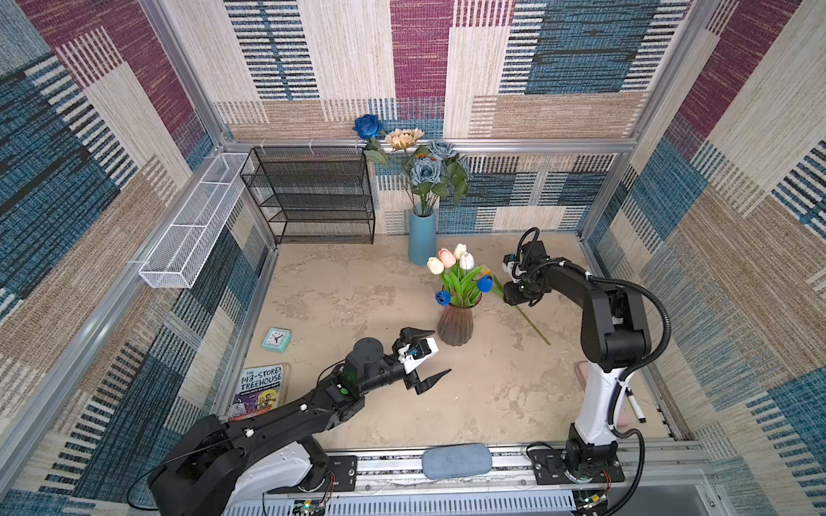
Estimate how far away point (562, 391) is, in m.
0.870
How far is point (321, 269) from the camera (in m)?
1.146
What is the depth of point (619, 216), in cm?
108.7
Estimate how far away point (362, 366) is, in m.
0.591
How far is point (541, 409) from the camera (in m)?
0.841
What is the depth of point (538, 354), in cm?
94.4
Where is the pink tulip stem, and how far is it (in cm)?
(448, 257), 77.1 cm
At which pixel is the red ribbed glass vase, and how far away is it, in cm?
(456, 325), 98.6 cm
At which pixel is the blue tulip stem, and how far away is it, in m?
(444, 298), 0.714 m
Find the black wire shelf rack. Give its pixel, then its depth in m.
(307, 194), 1.130 m
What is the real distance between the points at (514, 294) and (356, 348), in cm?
51.3
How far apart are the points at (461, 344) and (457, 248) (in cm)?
30.0
